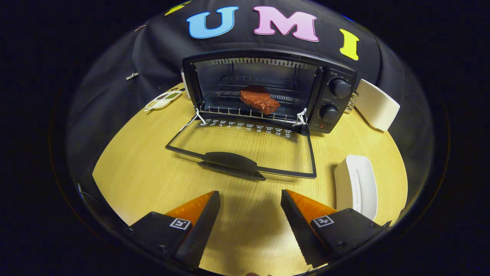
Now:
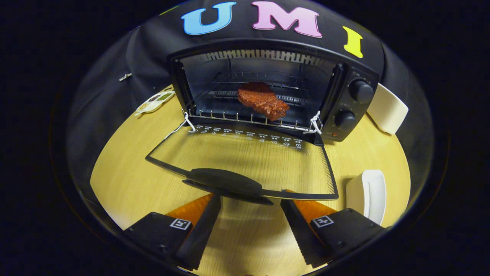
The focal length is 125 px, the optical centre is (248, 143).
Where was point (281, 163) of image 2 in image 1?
[275, 149]
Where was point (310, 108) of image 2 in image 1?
[300, 105]
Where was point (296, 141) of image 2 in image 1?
[286, 131]
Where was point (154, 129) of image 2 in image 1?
[164, 123]
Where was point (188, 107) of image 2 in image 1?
[199, 104]
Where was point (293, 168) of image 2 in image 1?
[285, 153]
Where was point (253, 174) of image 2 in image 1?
[252, 157]
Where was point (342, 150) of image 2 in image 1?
[331, 141]
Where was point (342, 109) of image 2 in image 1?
[324, 104]
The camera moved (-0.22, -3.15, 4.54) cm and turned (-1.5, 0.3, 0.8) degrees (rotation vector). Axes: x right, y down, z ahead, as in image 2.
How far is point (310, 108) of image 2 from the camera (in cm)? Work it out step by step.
In image 1: (300, 105)
Lens distortion: too large to triangulate
Estimated depth ≈ 21.7 cm
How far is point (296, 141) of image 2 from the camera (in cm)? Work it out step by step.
In image 1: (286, 131)
Lens distortion: small
Without the rotation = (286, 131) rotated by (1.5, -0.3, -0.8) degrees = (285, 127)
Disparity in y = 127 - 141 = -14 px
Pixels from centre = 127 - 143 = -16 px
Depth = (focal length * move down - pixels from centre * move ahead) / disparity = (125 * (-3.15) - (-16) * 4.54) / (-14) = (-393.75 - (-72.64)) / (-14) = -321.11 / (-14) = 22.9 cm
